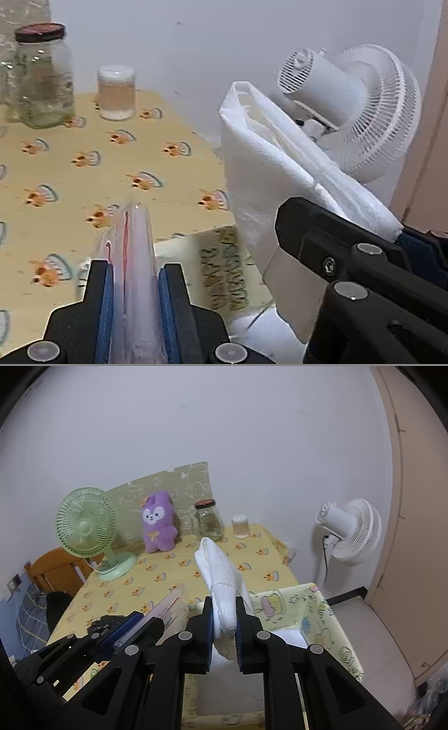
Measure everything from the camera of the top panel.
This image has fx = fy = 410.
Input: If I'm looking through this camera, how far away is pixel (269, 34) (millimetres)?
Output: Maybe 799 mm.
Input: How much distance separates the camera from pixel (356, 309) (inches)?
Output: Depth: 2.9 in.
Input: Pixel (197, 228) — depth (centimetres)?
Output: Looks like 39.6 cm.
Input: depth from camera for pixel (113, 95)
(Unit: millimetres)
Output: 566 mm.
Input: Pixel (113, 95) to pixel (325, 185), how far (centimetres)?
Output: I'd say 48.7 cm.
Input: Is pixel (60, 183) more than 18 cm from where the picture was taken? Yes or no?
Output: yes
